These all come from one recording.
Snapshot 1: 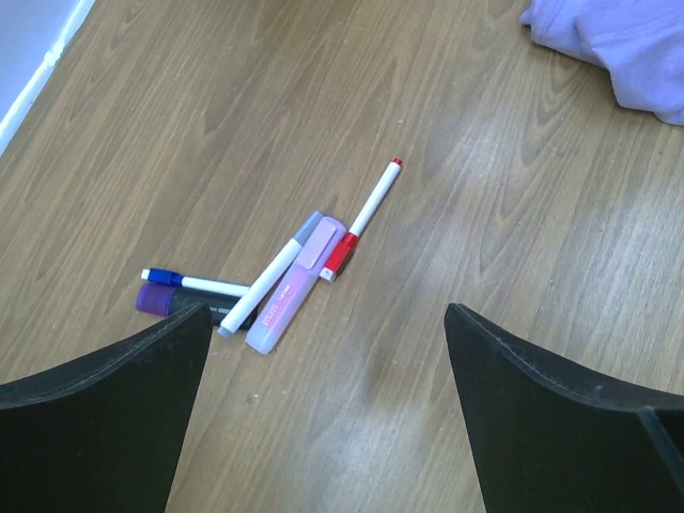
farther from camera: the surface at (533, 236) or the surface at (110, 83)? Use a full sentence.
Comparing the surface at (533, 236) with the surface at (110, 83), the object at greater depth is the surface at (110, 83).
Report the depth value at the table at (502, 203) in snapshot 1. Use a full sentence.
The distance between the lens and the table at (502, 203) in snapshot 1 is 12.4 inches.
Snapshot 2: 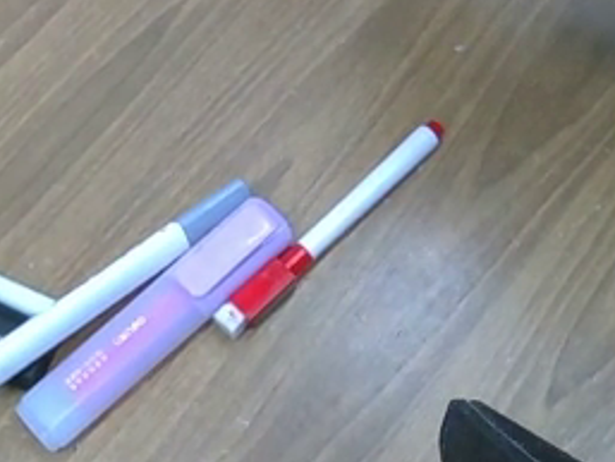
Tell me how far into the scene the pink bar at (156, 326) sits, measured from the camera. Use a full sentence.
The camera is separated from the pink bar at (156, 326) by 12.9 inches.
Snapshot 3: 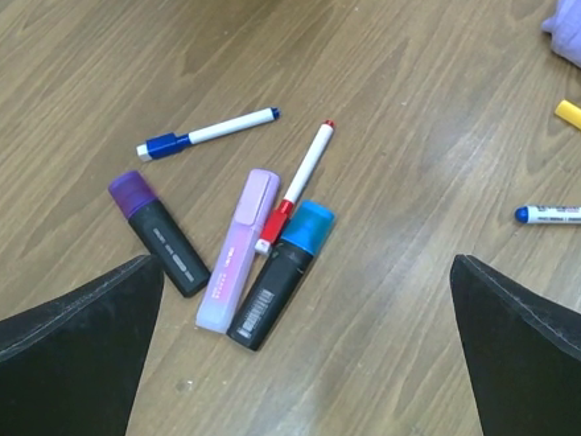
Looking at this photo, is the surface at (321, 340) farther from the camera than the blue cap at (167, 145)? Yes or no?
no
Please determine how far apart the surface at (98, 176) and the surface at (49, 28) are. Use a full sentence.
The straight-line distance between the surface at (98, 176) and the surface at (49, 28) is 6.8 inches.
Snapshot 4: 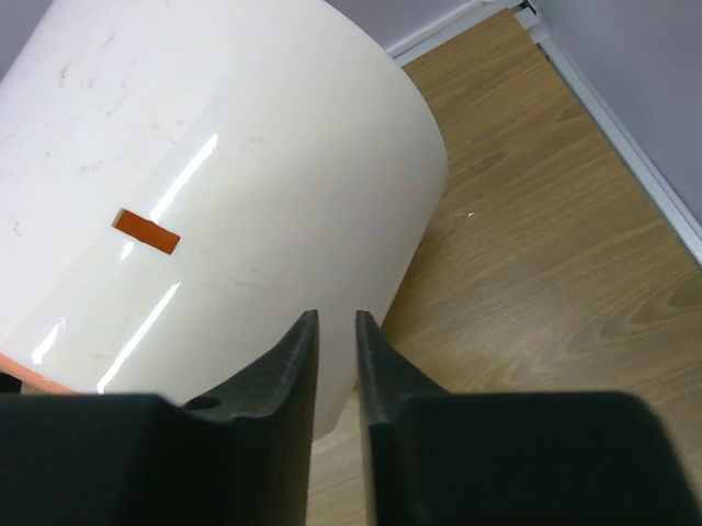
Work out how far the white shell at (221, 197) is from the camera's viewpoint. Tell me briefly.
The depth of the white shell at (221, 197) is 5.8 inches.
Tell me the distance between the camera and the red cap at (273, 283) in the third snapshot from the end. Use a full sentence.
The distance from the camera to the red cap at (273, 283) in the third snapshot from the end is 13.2 inches.
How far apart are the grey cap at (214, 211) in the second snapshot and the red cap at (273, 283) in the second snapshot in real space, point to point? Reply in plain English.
Straight-line distance, the grey cap at (214, 211) in the second snapshot to the red cap at (273, 283) in the second snapshot: 1.4 inches.
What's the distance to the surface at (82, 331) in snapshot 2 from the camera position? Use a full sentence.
The estimated depth of the surface at (82, 331) in snapshot 2 from the camera is 13.3 inches.
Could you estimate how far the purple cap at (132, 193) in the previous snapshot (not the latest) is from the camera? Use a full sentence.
The camera sees the purple cap at (132, 193) in the previous snapshot (not the latest) at a depth of 15.2 inches.
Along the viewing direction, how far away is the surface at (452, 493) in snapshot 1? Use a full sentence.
Looking through the camera, the surface at (452, 493) in snapshot 1 is about 10.9 inches away.
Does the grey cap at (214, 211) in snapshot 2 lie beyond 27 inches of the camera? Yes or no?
no
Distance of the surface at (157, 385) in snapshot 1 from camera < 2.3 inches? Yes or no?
no
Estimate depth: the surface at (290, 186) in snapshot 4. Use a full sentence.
The surface at (290, 186) in snapshot 4 is at a depth of 6.3 inches.
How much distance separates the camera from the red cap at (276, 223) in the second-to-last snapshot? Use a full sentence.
The camera depth at the red cap at (276, 223) in the second-to-last snapshot is 14.3 inches.
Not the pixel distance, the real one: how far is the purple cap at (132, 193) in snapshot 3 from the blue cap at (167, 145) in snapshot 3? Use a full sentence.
A straight line from the purple cap at (132, 193) in snapshot 3 to the blue cap at (167, 145) in snapshot 3 would be 1.8 inches long.
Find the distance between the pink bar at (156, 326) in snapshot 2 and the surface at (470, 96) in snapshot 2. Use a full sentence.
The Euclidean distance from the pink bar at (156, 326) in snapshot 2 to the surface at (470, 96) in snapshot 2 measures 6.0 inches.
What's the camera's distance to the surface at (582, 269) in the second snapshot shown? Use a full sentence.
The z-distance from the camera to the surface at (582, 269) in the second snapshot shown is 13.8 inches.
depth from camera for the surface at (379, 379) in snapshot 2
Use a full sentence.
The surface at (379, 379) in snapshot 2 appears at a camera distance of 13.2 inches.
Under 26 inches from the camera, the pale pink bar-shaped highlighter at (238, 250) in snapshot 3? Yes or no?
yes
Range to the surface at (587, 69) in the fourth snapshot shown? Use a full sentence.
The surface at (587, 69) in the fourth snapshot shown sits 15.1 inches from the camera.
